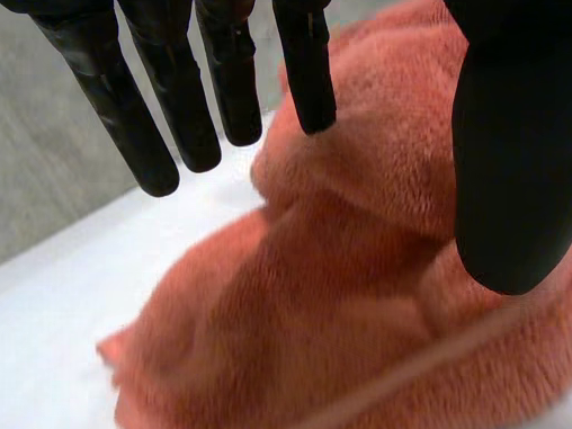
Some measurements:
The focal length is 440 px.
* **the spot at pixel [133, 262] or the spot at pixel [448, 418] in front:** the spot at pixel [448, 418]
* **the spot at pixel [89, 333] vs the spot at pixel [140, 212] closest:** the spot at pixel [89, 333]
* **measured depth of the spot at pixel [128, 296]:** 291mm
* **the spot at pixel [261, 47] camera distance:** 765mm
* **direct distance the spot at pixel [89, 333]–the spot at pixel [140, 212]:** 244mm
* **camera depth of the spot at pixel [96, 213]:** 611mm
